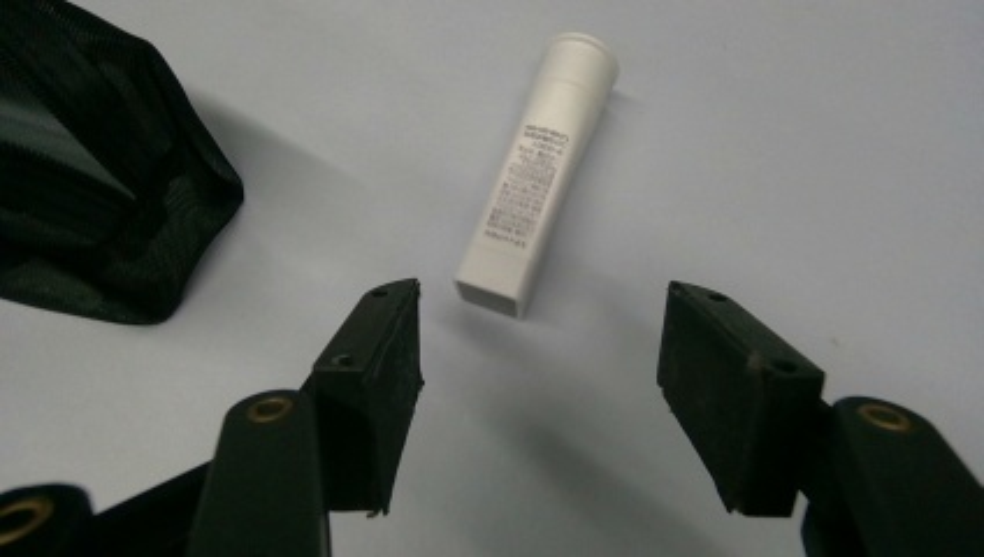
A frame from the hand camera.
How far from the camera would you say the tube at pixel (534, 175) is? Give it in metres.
Looks like 0.143 m.
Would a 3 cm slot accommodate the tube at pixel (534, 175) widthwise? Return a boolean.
True
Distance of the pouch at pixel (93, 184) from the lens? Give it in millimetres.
Around 119 mm.
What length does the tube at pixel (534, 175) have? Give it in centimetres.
Looks like 9.0 cm.
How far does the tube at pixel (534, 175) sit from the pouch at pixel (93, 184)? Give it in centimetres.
Straight line: 11.0 cm.
